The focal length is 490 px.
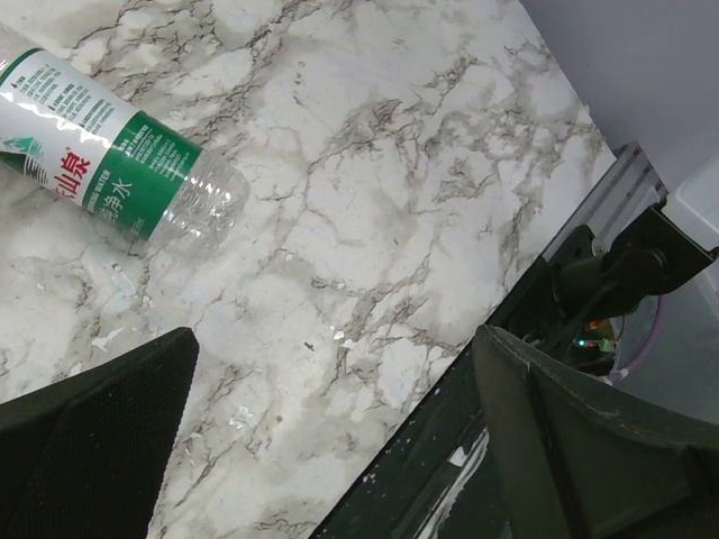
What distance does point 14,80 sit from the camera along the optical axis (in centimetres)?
22.9

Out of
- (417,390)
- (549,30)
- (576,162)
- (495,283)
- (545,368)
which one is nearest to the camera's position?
(545,368)

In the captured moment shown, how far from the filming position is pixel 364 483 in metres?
0.340

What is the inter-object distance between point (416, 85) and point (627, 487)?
1.492 ft

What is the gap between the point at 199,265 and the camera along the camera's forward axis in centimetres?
31.6

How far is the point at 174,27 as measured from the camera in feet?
1.146

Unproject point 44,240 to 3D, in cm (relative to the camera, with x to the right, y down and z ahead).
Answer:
(-17.8, -1.6, 27.2)

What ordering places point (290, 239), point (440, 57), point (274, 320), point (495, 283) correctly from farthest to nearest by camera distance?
point (440, 57) > point (495, 283) > point (290, 239) > point (274, 320)

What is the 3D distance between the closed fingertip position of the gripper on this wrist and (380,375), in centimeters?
22.9

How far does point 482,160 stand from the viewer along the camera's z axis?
0.498 metres

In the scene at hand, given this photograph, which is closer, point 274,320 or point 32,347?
point 32,347

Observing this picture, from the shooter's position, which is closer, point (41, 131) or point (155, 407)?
point (155, 407)

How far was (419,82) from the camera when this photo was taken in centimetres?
47.6

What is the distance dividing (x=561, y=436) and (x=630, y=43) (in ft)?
2.218

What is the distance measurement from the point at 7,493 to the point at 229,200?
0.740 feet

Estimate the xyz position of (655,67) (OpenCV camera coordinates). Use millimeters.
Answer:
(370, -252, 607)

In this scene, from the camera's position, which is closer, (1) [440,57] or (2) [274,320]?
(2) [274,320]

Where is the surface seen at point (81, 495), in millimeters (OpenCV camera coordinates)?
(-50, 41, 86)

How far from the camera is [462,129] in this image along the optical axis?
19.38 inches

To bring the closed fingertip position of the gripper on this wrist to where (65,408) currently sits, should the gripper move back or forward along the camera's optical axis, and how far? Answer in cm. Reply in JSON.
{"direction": "back", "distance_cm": 6.6}

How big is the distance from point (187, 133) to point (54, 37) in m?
0.094

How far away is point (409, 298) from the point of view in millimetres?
403

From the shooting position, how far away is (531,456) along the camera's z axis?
0.342 feet

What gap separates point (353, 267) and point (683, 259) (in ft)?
0.854

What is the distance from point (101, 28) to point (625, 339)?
1.879 feet

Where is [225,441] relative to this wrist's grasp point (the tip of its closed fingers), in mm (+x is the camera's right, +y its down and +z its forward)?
(-74, 86, 148)

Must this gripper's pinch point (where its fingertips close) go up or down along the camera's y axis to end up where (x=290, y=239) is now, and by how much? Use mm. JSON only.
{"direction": "up", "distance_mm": 42}
